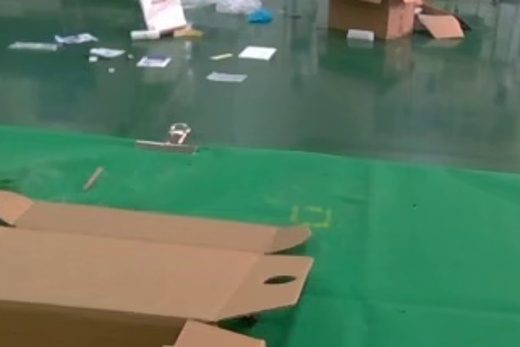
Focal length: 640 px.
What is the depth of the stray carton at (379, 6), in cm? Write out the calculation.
True span: about 55.4 cm
Opposite edges: (329, 2), (413, 9)
Span in the image = sqrt((413 - 329)^2 + (9 - 2)^2) = 84 px
Depth = focal length * true span / span in the image = 640 * 55.4 / 84 = 422.1 cm
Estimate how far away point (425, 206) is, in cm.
66.2
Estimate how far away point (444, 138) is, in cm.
285.8
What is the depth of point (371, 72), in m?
3.593
